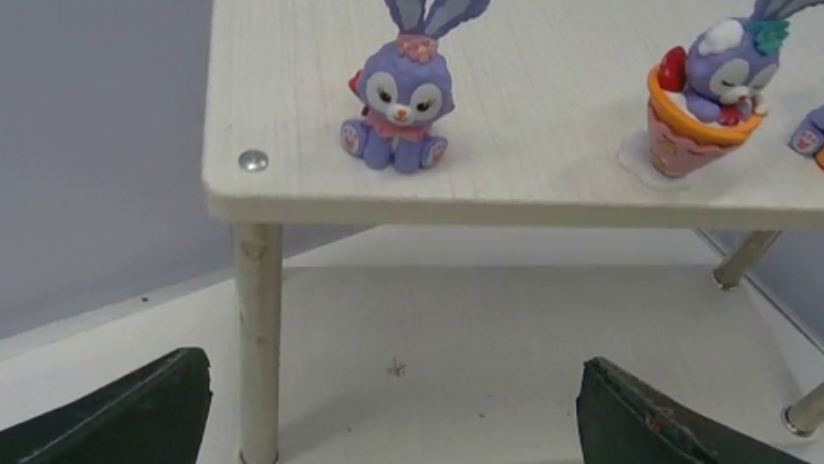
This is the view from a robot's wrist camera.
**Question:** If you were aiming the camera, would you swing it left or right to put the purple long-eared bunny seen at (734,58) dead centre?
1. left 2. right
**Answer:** 2. right

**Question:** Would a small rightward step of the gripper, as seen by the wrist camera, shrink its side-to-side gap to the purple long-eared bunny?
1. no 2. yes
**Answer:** 2. yes

